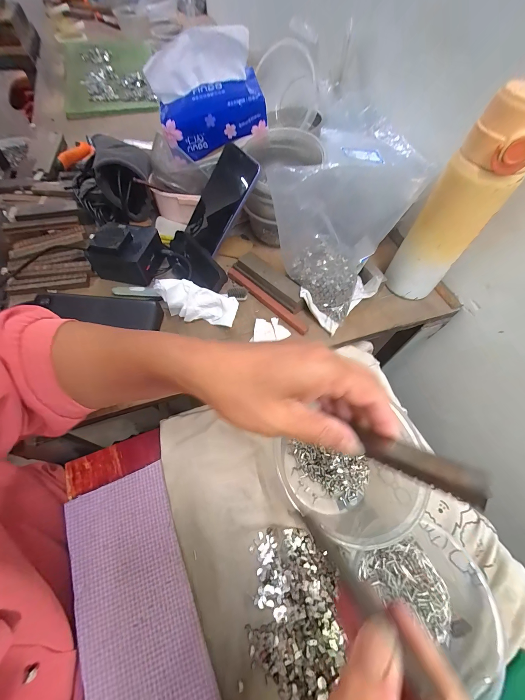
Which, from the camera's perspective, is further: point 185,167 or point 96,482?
point 185,167

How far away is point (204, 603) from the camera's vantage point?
0.793ft

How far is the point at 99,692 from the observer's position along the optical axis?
215 millimetres

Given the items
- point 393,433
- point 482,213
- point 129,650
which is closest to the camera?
point 393,433

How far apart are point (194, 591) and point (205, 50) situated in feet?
1.927

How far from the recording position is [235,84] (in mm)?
360

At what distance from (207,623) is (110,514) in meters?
0.135

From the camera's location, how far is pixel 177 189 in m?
0.403

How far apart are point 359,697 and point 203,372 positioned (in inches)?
5.95

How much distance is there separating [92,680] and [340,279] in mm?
451

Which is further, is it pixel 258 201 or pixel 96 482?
pixel 258 201

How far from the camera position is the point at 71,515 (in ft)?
0.893

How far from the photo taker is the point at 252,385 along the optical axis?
0.148 m

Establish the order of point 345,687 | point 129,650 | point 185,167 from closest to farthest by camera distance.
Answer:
point 345,687 < point 129,650 < point 185,167

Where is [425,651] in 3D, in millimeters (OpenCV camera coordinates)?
(70, 130, 116)

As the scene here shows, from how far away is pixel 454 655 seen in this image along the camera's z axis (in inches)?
8.99

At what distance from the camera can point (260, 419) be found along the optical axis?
0.499 feet

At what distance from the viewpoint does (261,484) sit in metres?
0.291

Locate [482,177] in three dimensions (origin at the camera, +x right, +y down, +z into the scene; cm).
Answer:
(21.0, -16.4, 25.7)

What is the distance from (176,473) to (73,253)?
349 millimetres

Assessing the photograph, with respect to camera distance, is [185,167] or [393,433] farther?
[185,167]

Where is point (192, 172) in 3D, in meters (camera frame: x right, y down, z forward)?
(-0.104, -0.263, 0.399)

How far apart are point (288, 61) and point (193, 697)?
743 mm
